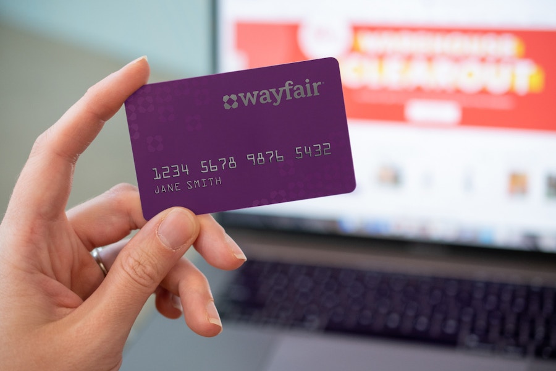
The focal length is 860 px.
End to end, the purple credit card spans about 3 inches.
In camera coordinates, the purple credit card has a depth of 13 inches.
